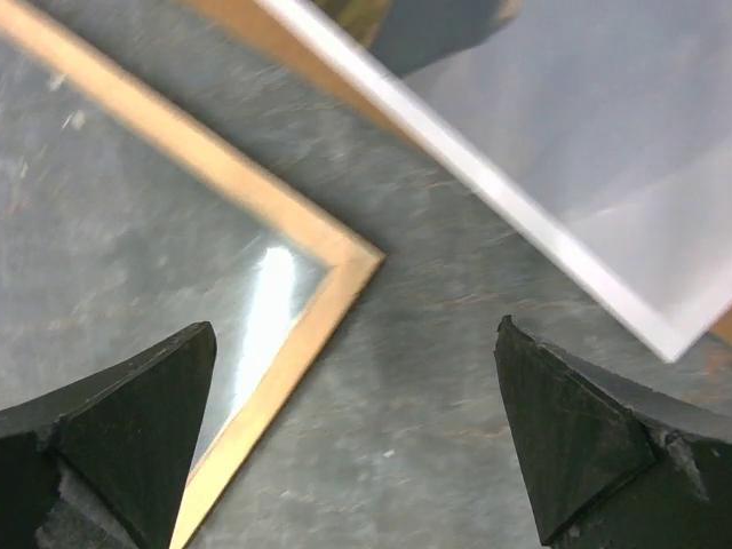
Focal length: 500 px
Judging by eye, pixel (58, 190) is 26.1 cm from the camera.
The range from the camera to pixel (188, 463) is 12.5 cm.
The estimated depth of pixel (332, 281) from the camera is 21.9 cm.
